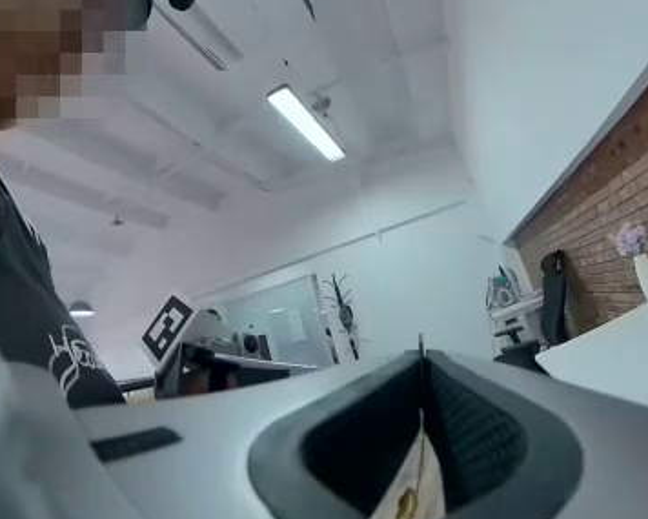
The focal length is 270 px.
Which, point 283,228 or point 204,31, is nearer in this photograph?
point 204,31

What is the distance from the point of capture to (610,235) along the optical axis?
844 mm

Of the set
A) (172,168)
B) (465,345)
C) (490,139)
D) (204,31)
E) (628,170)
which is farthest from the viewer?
(172,168)

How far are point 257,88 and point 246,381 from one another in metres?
2.819

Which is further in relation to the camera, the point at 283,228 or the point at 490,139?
the point at 283,228

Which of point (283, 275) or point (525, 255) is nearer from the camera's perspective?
point (525, 255)

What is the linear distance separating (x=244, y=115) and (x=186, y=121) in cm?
60.5

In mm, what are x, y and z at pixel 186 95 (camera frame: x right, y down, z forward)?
(-1380, -1435, 2359)

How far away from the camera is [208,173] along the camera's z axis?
4.039m

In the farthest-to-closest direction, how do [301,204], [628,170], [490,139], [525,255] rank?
[301,204]
[525,255]
[490,139]
[628,170]

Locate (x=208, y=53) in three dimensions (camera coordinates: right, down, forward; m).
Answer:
(-0.926, -1.381, 1.697)

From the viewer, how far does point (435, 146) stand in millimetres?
3505

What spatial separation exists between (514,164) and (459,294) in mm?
2080

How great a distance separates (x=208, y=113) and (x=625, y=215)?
341.9 cm

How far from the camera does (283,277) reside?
4438mm

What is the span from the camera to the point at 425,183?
3535mm

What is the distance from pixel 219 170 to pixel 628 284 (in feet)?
15.091

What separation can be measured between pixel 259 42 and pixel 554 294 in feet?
9.228

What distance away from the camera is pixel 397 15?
1.639m

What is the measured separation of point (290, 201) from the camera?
14.541ft

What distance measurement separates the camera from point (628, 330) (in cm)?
56.3

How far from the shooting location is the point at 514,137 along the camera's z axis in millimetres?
1334

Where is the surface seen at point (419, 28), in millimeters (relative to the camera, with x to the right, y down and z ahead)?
(665, -1952, 1737)
